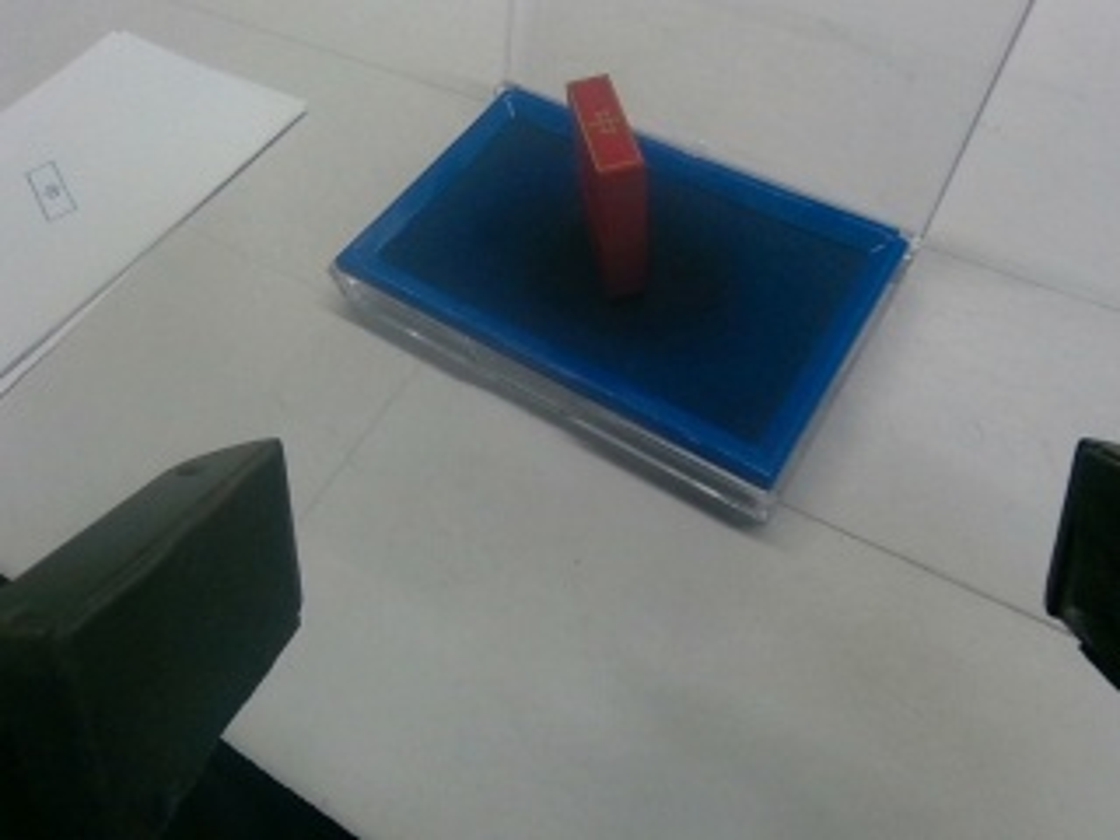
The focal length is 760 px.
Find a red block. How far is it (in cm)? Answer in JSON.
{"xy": [610, 159], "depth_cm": 16.2}
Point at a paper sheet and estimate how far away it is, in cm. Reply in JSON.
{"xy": [5, 232], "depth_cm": 25.0}
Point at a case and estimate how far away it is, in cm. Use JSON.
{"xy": [806, 103], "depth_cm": 23.2}
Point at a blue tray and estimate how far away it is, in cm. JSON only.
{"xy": [708, 358], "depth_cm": 18.6}
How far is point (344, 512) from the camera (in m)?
0.191
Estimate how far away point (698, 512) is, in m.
0.184
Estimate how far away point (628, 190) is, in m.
0.166
